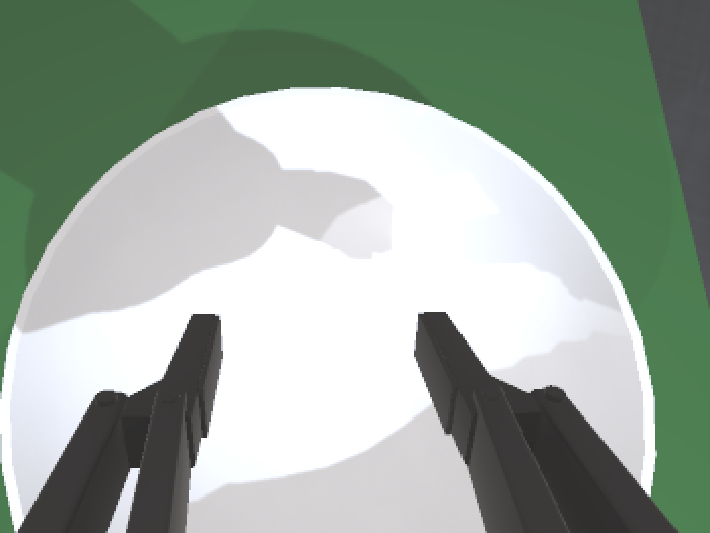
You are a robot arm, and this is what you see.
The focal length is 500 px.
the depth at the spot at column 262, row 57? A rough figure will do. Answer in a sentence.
The spot at column 262, row 57 sits 0.24 m from the camera.

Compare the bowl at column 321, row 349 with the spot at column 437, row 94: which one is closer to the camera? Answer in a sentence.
Between the bowl at column 321, row 349 and the spot at column 437, row 94, the one that comes first in depth is the bowl at column 321, row 349.

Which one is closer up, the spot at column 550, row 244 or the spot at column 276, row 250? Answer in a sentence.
Between the spot at column 550, row 244 and the spot at column 276, row 250, the one that comes first in depth is the spot at column 550, row 244.

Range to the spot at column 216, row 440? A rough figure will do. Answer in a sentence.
The spot at column 216, row 440 sits 0.19 m from the camera.

